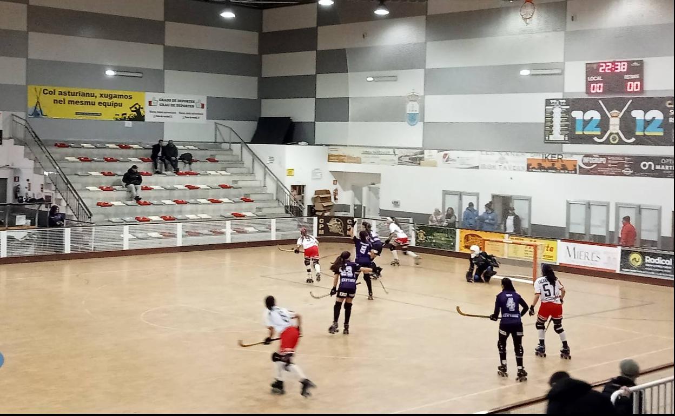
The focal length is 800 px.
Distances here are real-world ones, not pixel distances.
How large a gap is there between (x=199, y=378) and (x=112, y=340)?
128 inches

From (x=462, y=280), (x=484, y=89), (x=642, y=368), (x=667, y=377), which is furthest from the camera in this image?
(x=484, y=89)

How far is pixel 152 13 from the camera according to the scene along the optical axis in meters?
34.8

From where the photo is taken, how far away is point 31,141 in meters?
30.3

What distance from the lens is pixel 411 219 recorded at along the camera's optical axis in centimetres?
3080

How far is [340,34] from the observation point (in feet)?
113

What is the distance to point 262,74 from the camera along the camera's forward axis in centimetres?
3838

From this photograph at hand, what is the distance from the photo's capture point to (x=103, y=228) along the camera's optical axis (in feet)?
86.2

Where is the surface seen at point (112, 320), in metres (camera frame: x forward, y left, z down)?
(16.80, 4.70, 2.34)

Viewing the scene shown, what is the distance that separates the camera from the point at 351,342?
15.1m

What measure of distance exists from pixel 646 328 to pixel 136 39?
2507cm

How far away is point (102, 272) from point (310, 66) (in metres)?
16.0

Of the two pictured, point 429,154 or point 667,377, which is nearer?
point 667,377

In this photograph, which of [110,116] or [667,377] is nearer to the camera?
[667,377]

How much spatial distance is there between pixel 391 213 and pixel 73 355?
62.9 feet

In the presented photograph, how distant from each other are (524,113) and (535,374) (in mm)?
16139

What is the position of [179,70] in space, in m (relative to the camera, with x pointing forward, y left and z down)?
(35.84, 7.05, -6.13)

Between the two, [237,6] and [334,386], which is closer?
[334,386]

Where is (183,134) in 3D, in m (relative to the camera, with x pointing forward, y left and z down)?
(36.31, 6.94, -3.33)

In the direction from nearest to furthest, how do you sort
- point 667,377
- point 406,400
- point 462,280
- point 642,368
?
point 667,377, point 406,400, point 642,368, point 462,280

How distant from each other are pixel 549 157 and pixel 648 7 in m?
6.34

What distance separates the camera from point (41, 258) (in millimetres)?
24922

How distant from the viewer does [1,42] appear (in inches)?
1210
